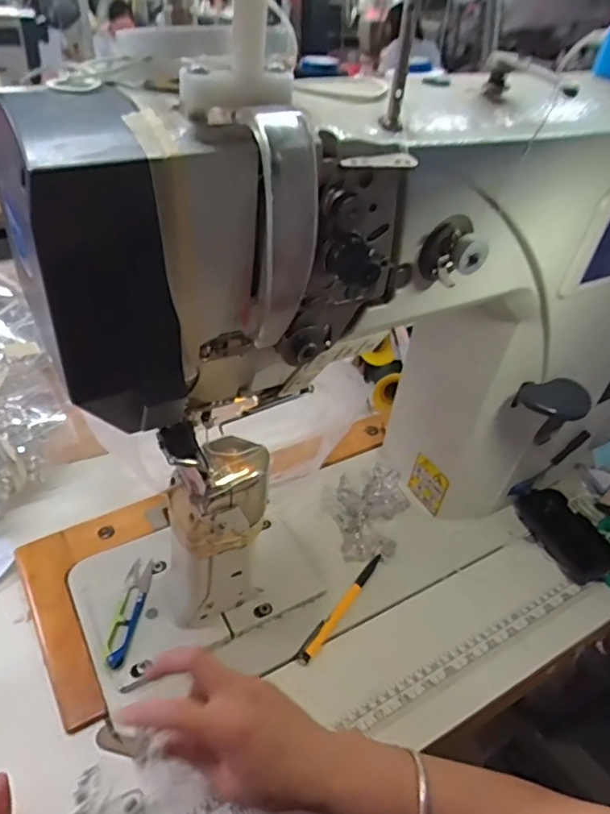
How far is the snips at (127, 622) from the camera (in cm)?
51.4
